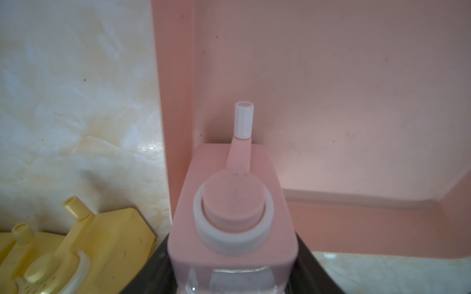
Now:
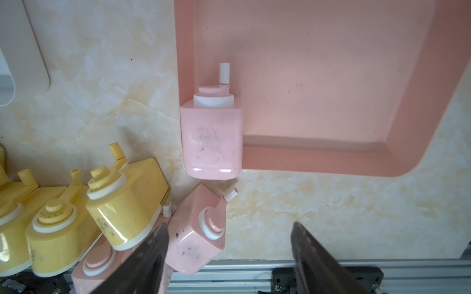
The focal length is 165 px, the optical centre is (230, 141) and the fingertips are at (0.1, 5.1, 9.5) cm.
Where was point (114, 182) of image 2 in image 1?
[68, 283]
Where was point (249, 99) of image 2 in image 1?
[274, 148]
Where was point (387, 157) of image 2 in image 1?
[440, 224]
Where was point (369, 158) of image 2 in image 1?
[416, 221]
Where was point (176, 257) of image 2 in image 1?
out of view
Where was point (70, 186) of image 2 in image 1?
[17, 246]
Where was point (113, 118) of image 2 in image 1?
[69, 159]
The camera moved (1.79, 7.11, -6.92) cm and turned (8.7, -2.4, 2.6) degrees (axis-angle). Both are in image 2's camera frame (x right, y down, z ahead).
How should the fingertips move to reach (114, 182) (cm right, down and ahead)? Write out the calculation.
Match in image 1: (68, 283)
Lens distortion: small
Without the rotation = (68, 283) rotated by (-8.7, 2.4, -2.6) degrees = (64, 334)
Parallax in y = 334 - 182 = 152 px
Pixels from centre = 334 - 141 = 193 px
Depth = (focal length × move down - pixels from centre × move ahead) / parallax = (165 × 7.11 - 193 × (-6.92)) / 152 = (1173.15 - (-1335.56)) / 152 = 2508.71 / 152 = 16.5 cm
Right of the camera ≈ -11.6 cm
Down from the camera ≈ 3.9 cm
Offset = (right, down, depth) - fingertips = (-11.6, 3.9, 16.5) - (0.1, 5.1, 9.5) = (-11.7, -1.2, 7.0) cm
Would closing now pinch that exact spot? no
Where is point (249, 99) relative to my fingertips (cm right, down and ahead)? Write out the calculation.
Match in image 1: (274, 148)
Lens distortion: small
Without the rotation = (274, 148) rotated by (-8.7, 2.4, -2.6) degrees = (283, 171)
Parallax in y = 171 - 99 = 72 px
Pixels from centre = 171 - 141 = 30 px
Depth = (focal length × move down - pixels from centre × move ahead) / parallax = (165 × 7.11 - 30 × (-6.92)) / 72 = (1173.15 - (-207.6)) / 72 = 1380.75 / 72 = 19.2 cm
Right of the camera ≈ 2.3 cm
Down from the camera ≈ -4.5 cm
Offset = (right, down, depth) - fingertips = (2.3, -4.5, 19.2) - (0.1, 5.1, 9.5) = (2.2, -9.6, 9.7) cm
Would closing now pinch that exact spot? no
